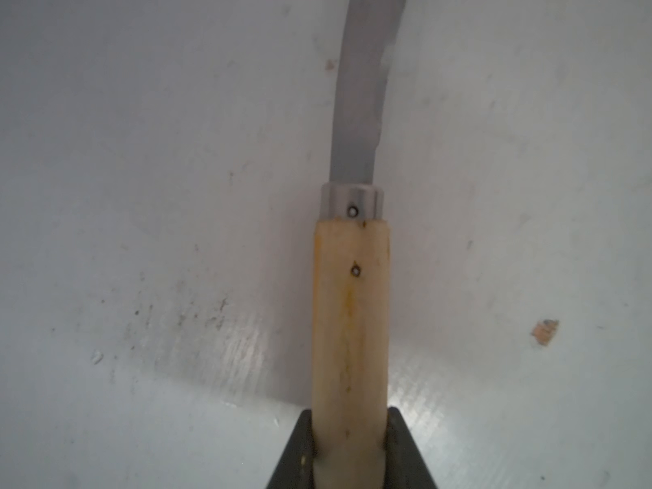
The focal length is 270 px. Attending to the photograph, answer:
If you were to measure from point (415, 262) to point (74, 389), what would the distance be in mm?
134

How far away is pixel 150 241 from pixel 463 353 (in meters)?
0.120

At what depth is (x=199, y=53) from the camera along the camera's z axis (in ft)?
0.283

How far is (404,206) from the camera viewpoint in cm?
9.5

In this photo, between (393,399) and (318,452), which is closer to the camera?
(318,452)

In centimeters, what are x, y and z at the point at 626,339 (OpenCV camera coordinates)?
(11.6, 3.4, 10.7)

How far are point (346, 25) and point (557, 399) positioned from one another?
148 mm

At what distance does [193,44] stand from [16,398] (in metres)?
0.137

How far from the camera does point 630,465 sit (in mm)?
118

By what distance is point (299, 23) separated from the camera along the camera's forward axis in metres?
0.086

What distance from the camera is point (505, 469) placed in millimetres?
114

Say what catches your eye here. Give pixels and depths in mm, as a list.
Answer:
- table [243,351]: 101 mm
- small sickle [351,316]: 74 mm

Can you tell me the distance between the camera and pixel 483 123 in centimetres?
9.2

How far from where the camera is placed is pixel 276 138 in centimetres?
9.1

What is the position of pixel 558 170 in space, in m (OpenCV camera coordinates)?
(0.079, -0.023, 0.095)

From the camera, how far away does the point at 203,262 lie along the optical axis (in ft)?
0.314
